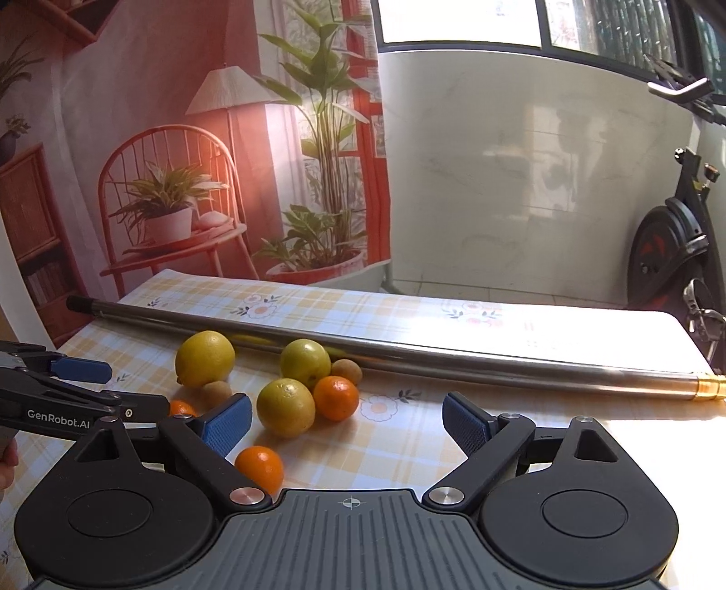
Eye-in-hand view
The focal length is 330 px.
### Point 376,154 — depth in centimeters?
The depth of point 376,154 is 102 cm.

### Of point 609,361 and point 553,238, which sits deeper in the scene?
In this photo, of point 609,361 and point 553,238, the more distant one is point 553,238.

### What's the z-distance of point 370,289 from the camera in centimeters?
From where the picture was taken, point 370,289 is about 127 cm away.

